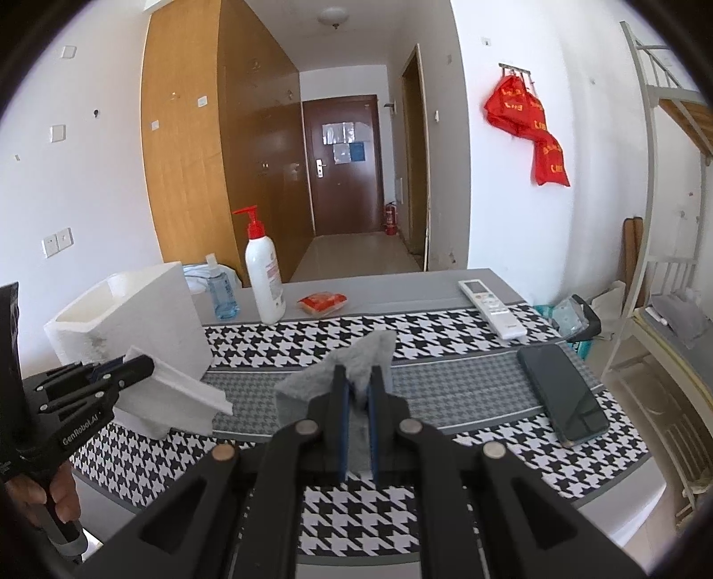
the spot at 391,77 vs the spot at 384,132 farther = the spot at 384,132
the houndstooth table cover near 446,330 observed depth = 0.40 m
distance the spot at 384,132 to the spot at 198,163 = 2.87 m
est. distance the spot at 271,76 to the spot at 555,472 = 2.88 m
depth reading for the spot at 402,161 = 2.78 m
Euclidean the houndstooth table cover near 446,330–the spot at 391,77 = 3.60 m
